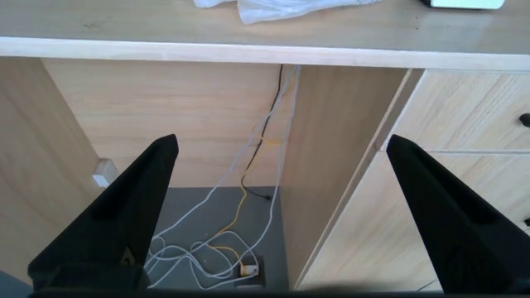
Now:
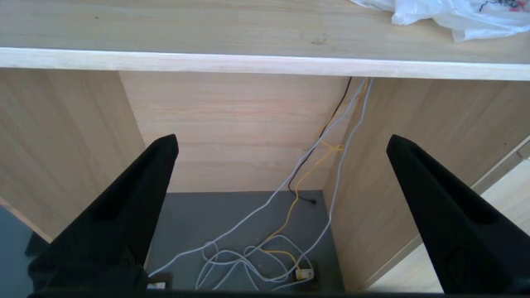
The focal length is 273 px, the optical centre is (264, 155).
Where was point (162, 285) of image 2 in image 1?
hidden
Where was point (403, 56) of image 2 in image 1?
[178, 38]
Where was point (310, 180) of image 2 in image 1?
[264, 176]
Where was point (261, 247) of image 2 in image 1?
[208, 243]
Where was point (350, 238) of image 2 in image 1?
[291, 235]
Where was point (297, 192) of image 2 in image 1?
[252, 188]
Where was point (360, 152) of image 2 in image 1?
[295, 147]
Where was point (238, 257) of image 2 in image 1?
[184, 253]
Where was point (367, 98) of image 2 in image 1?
[297, 92]
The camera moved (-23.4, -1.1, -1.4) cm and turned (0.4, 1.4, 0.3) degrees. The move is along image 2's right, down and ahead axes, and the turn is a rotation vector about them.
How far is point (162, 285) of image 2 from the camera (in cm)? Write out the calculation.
Same point in image 1: hidden, so can't triangulate
Depth by eye ≈ 100.4 cm
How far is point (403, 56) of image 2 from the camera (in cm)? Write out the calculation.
Same point in image 1: (178, 38)
Lens distortion: small
Corrected for the turn = (178, 38) rotated by (-0.4, -1.4, -0.3) degrees = (170, 40)
Disparity in x = 170 - 403 = -233 px
Pixels from centre = 170 - 264 = -94 px
Depth = (focal length × move right - pixels from centre × move ahead) / disparity = (273 × (-23.4) - (-94) × (-1.4)) / (-233) = (-6388.2 - 131.6) / (-233) = -6519.8 / (-233) = 28.0 cm
